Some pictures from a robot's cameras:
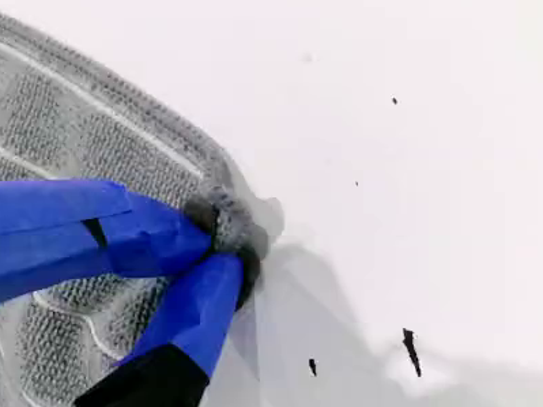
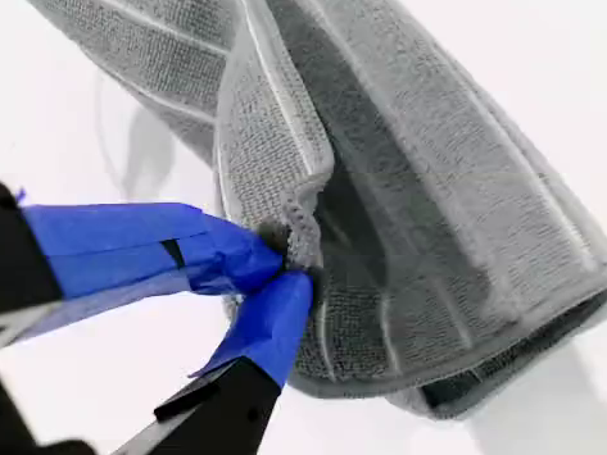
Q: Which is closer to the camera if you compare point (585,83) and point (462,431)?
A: Comparing point (585,83) and point (462,431), the smaller distance from the camera belongs to point (585,83).
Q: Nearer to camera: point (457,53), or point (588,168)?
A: Between point (457,53) and point (588,168), the one that comes first in depth is point (588,168).
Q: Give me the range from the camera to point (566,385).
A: From the lens, point (566,385) is about 7.1 inches away.
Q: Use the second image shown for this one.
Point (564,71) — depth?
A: The photo places point (564,71) at a depth of 7.0 inches.
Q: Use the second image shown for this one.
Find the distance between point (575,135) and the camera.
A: The scene depth at point (575,135) is 6.9 inches.
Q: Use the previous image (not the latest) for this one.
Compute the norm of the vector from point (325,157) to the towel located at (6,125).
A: Going straight from point (325,157) to the towel located at (6,125) covers 3.2 inches.
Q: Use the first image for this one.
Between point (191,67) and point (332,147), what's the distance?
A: Point (191,67) and point (332,147) are 1.6 inches apart.
